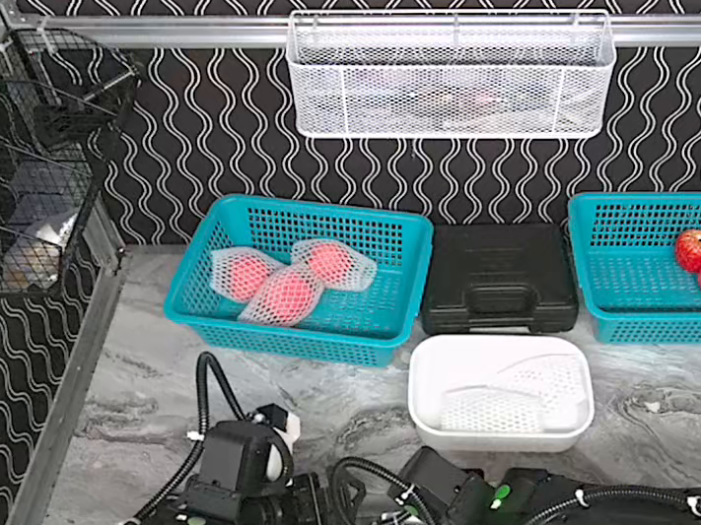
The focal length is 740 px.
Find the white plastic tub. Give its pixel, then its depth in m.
(474, 392), 0.983 m
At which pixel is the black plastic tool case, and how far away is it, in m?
(483, 279), 1.114 m
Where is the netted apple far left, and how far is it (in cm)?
(238, 270), 109.9 cm
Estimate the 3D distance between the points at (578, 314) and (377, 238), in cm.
33.4
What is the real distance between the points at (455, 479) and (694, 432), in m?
0.468
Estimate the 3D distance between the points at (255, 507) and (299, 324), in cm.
42.6
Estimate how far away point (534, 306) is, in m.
1.085
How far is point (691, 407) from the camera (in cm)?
104.0
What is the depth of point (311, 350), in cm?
105.1
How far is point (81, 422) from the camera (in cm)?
102.5
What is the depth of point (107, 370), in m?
1.081
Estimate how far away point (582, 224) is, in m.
1.160
